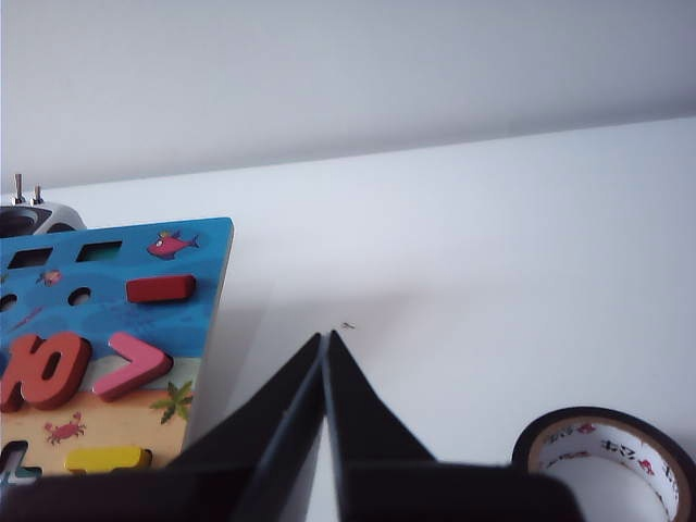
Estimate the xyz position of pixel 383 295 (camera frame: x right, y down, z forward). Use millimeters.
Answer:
(20, 24, 335)

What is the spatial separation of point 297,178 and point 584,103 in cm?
31.9

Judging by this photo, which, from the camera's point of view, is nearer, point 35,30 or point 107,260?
point 107,260

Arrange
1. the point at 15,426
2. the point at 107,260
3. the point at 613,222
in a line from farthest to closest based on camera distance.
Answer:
the point at 613,222, the point at 107,260, the point at 15,426

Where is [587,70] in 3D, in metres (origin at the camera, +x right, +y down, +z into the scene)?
(0.242, -0.196, 0.515)

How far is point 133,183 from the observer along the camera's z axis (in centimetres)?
59.6

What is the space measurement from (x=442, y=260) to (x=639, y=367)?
0.476 feet

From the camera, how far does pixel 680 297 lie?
0.290 metres

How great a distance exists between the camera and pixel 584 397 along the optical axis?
24.2cm

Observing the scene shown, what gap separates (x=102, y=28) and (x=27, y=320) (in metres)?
0.391

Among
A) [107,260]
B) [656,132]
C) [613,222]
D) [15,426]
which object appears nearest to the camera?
[15,426]

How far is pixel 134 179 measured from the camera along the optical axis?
0.606 m

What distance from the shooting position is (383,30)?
1.673 ft

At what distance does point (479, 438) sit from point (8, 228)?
0.361 m

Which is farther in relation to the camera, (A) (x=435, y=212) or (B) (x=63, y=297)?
(A) (x=435, y=212)

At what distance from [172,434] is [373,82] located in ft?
1.411

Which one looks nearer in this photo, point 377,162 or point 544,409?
point 544,409

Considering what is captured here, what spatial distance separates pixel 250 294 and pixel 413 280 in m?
0.119

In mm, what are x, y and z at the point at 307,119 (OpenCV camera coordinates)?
(-54, -162, 570)

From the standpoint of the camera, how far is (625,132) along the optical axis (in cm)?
50.6

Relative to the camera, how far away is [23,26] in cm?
53.7

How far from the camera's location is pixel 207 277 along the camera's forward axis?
0.281m

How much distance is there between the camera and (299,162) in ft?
1.890
